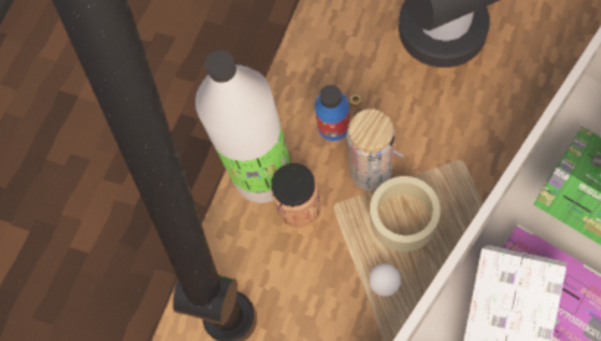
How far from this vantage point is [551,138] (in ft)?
3.162

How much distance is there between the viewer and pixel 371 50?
105.2 cm

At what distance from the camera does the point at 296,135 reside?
3.305ft

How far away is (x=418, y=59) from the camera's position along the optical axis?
1.029m

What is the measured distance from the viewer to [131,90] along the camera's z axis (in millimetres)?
443

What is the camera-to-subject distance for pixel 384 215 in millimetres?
946

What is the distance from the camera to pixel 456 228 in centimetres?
92.9

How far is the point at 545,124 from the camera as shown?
2.604ft

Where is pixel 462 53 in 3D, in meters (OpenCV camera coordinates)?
(0.244, -0.176, 0.997)

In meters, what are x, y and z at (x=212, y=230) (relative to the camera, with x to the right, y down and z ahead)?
(-0.125, 0.085, 0.963)

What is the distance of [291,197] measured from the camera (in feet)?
2.830
